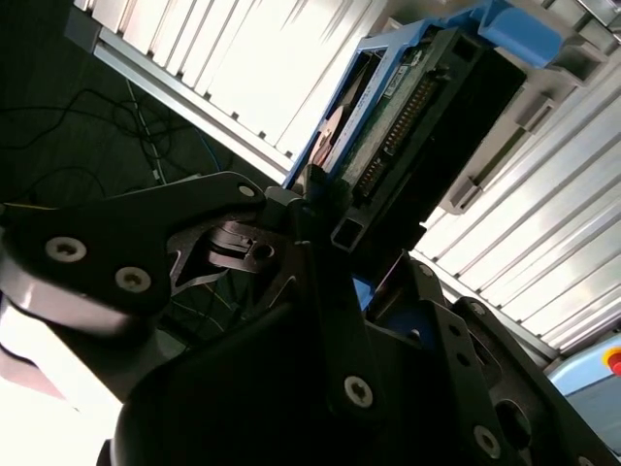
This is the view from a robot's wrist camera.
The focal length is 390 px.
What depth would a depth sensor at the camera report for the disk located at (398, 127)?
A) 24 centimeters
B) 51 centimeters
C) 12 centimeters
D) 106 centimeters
C)
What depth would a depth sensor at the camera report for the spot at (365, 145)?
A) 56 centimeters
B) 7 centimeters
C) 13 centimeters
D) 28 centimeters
C)
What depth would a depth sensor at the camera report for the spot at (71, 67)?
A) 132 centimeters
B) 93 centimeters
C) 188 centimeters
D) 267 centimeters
A)
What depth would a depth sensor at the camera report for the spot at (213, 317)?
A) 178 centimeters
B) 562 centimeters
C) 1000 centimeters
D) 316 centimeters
A)
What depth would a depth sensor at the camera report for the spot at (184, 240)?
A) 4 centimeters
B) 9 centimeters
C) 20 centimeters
B)
